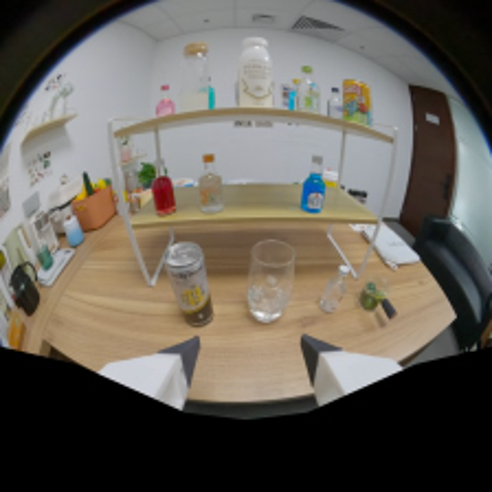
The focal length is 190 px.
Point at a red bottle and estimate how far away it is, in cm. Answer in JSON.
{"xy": [163, 194], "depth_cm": 29.2}
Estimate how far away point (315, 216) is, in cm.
30.9
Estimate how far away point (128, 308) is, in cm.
33.0
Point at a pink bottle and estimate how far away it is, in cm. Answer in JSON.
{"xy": [165, 102], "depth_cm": 27.6}
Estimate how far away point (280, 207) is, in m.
0.334
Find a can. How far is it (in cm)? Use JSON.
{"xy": [189, 284], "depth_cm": 24.9}
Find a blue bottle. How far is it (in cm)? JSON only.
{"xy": [312, 192], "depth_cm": 29.6}
